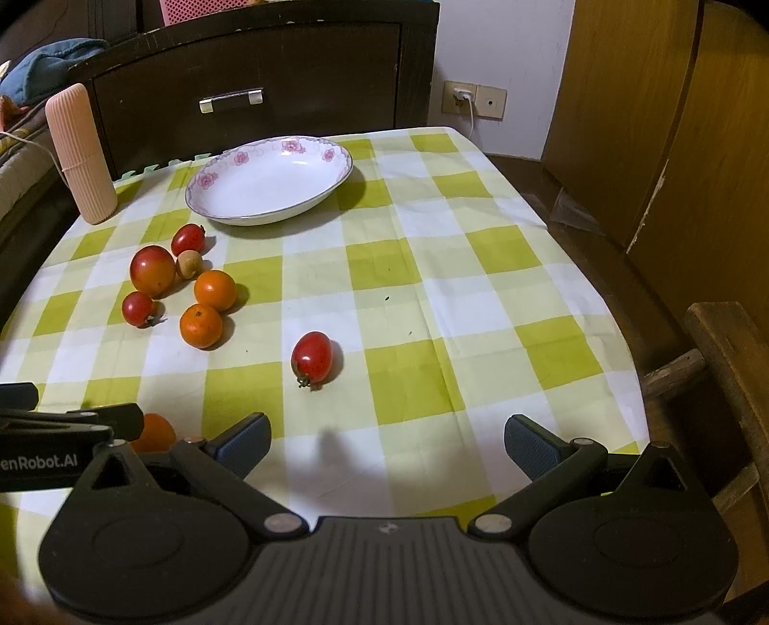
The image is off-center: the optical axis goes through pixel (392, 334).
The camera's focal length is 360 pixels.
### In millimeters, what is the displacement from the camera's optical center to the large red apple? Use the axes x right, y down, z forward.
(-193, -52, 245)

